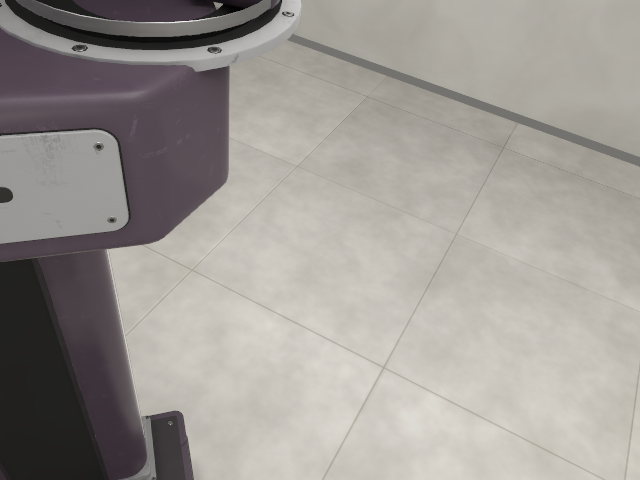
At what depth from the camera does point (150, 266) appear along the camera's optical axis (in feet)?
5.338

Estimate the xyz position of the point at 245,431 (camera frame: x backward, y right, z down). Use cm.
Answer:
(-130.9, -16.9, 43.3)

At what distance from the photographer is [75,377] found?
0.724 m

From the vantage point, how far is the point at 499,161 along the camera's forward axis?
2209 mm

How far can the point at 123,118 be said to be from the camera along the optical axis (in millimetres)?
218

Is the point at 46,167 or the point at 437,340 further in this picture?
the point at 437,340

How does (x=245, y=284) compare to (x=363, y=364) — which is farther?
(x=245, y=284)

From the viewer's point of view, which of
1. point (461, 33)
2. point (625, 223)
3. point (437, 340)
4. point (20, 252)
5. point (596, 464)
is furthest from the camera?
point (461, 33)

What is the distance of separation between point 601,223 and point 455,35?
3.237ft

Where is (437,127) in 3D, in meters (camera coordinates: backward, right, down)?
(-2.332, 0.474, -0.454)

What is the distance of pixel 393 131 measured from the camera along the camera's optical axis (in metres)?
2.272

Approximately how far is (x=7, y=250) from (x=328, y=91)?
7.498 ft

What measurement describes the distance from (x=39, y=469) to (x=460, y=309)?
1.146 m

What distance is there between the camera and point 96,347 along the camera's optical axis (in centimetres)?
69.8

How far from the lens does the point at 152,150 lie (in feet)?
0.767

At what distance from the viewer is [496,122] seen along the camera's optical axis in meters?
2.414

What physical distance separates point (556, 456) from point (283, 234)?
950mm

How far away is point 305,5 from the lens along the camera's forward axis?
2666 millimetres

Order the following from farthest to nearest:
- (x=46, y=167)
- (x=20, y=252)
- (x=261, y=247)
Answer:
(x=261, y=247)
(x=20, y=252)
(x=46, y=167)

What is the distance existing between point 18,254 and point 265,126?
199.5cm

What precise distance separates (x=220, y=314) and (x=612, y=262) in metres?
1.260

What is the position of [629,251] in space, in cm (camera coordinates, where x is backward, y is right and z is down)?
(-191.7, 102.6, 3.8)
